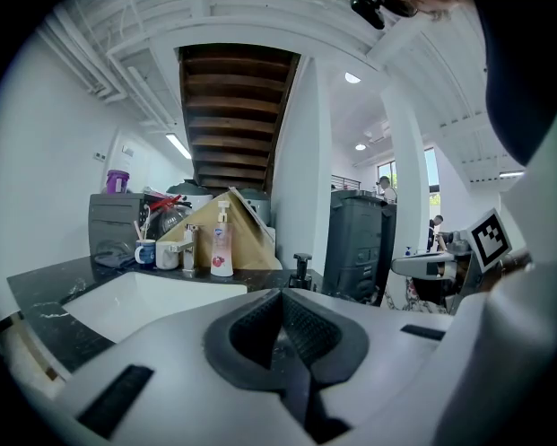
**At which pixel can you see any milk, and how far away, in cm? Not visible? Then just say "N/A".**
N/A

**What's the z-distance of the small dark bottle at x=302, y=268 from the camera in cm? Not visible? Then just say "N/A".**
26 centimeters

**How far back from the lens is pixel x=238, y=115 in cm?**
145 centimeters

